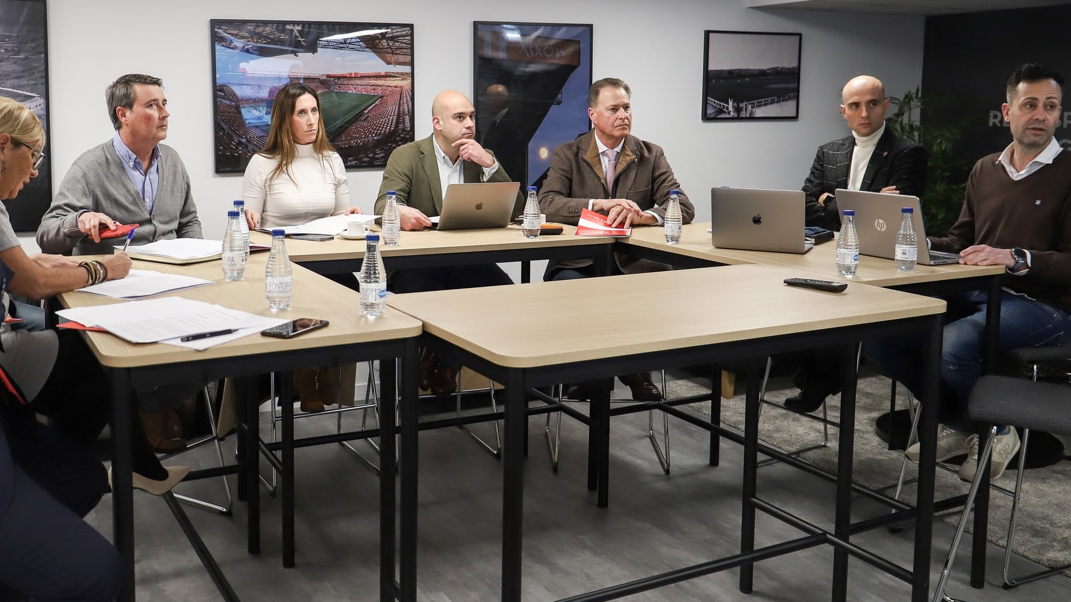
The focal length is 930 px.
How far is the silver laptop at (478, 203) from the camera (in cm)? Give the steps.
Endpoints: (442, 208), (515, 205)
Real size ≈ 29.9 cm
Size in pixels = √((515 - 442)² + (208 - 205)²) = 73 px
Depth = focal length · real size / size in pixels = 930 · 29.9 / 73 = 380.9 cm
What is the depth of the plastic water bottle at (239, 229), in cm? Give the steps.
Endpoints: (239, 199), (239, 267)
Real size ≈ 20.4 cm
Size in pixels = 267 - 199 = 68 px
Depth = focal length · real size / size in pixels = 930 · 20.4 / 68 = 279.0 cm
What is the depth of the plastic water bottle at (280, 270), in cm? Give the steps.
Endpoints: (278, 229), (278, 310)
Real size ≈ 19.1 cm
Size in pixels = 310 - 229 = 81 px
Depth = focal length · real size / size in pixels = 930 · 19.1 / 81 = 219.3 cm
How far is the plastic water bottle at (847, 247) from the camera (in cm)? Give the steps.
Endpoints: (848, 209), (847, 277)
Real size ≈ 20.9 cm
Size in pixels = √((848 - 847)² + (277 - 209)²) = 68 px
Depth = focal length · real size / size in pixels = 930 · 20.9 / 68 = 285.8 cm
